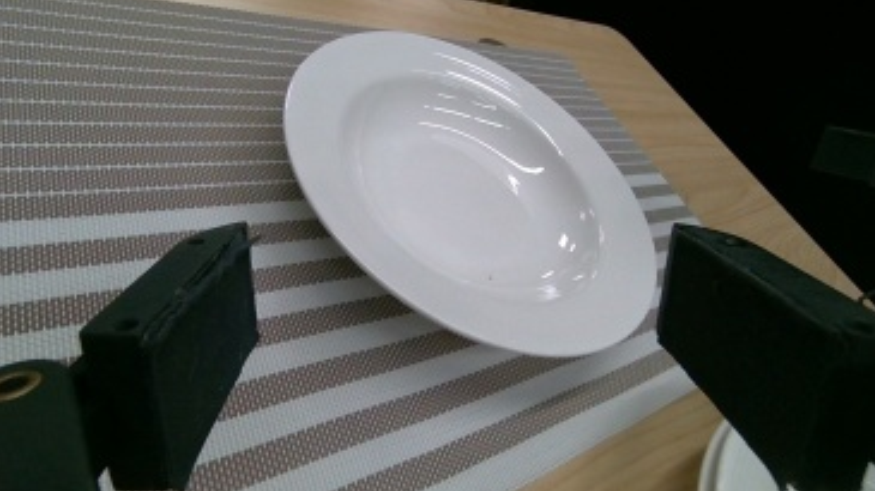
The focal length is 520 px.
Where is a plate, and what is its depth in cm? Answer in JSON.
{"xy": [471, 195], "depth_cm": 29.9}
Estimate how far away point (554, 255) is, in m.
0.28
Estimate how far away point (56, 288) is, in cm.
17.7
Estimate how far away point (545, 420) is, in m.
0.23
